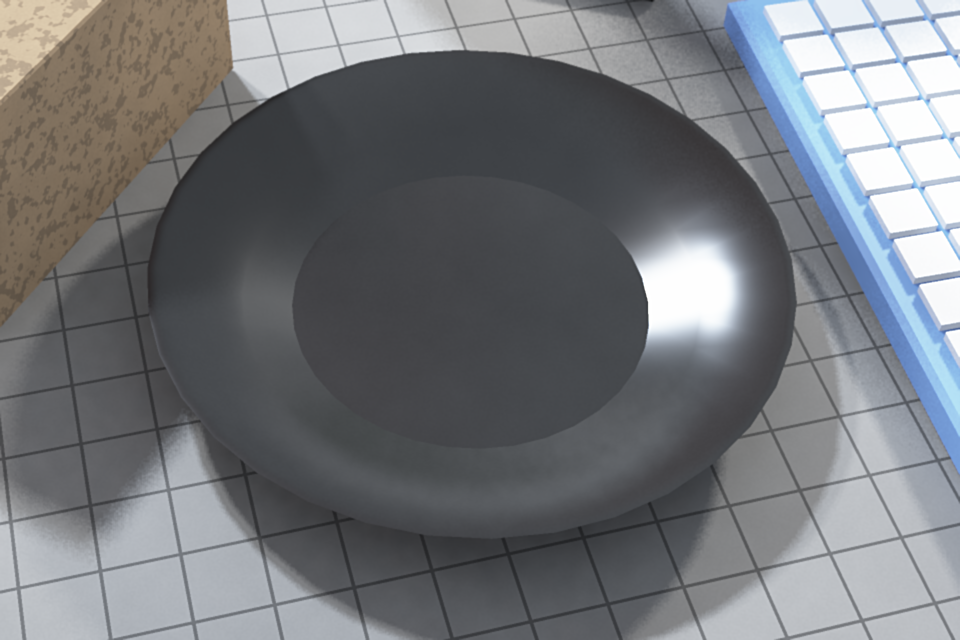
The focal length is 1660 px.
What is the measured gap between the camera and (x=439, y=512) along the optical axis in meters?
0.439

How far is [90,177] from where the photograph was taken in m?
0.512

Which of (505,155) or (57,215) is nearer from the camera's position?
(57,215)

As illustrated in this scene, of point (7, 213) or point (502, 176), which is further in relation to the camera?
point (502, 176)

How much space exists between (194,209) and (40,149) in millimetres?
50

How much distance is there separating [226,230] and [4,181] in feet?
0.228

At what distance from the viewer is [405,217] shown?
52.7 cm

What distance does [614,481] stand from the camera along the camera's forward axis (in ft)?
1.474

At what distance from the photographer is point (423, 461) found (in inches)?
18.21

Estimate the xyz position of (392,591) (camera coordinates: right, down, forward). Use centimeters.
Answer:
(-2.3, 7.3, 44.4)

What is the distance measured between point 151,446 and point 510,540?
10.6 centimetres

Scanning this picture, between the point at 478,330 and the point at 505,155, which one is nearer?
the point at 478,330

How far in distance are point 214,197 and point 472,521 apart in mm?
142

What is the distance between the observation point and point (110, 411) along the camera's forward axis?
47.9 cm

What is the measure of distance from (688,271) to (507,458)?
0.090 meters

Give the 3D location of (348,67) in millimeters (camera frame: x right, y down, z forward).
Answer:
(-43, -83, 545)

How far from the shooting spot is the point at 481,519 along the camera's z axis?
1.433ft

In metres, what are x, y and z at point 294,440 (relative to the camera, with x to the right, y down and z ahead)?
(-0.051, 0.033, 0.457)

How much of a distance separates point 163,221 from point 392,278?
0.234 feet

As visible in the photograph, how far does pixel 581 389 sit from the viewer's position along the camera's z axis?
0.486 m

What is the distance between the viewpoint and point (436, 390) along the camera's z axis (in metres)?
0.483
